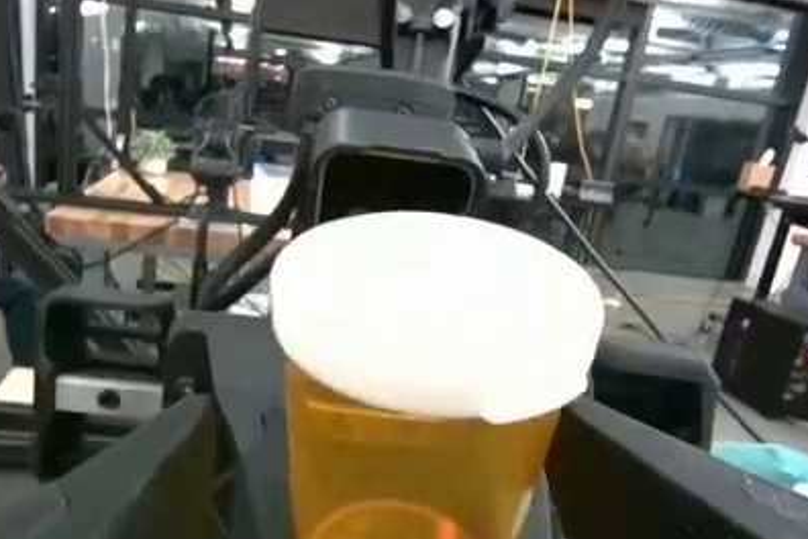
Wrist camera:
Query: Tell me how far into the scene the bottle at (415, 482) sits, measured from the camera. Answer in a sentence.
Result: It's about 0.09 m away.
